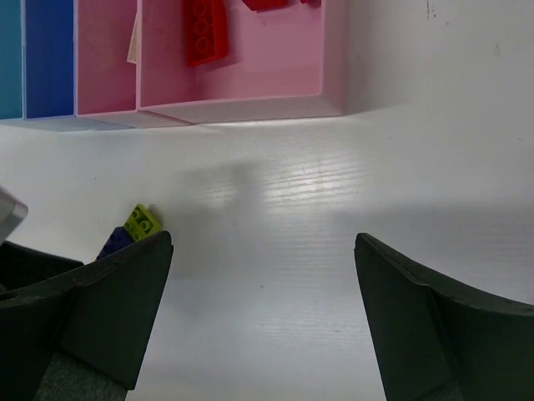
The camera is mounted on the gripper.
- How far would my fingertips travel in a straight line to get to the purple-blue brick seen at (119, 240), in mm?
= 246
